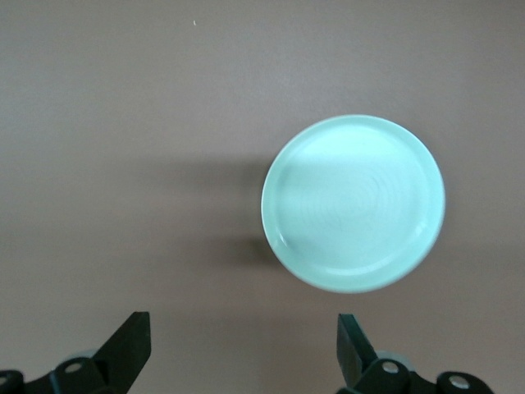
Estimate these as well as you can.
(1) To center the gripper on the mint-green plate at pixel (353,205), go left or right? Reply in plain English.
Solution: Right!
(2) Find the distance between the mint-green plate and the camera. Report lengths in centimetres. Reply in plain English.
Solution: I'd say 33.8 centimeters.
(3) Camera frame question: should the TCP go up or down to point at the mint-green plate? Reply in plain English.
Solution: Up, in the image.
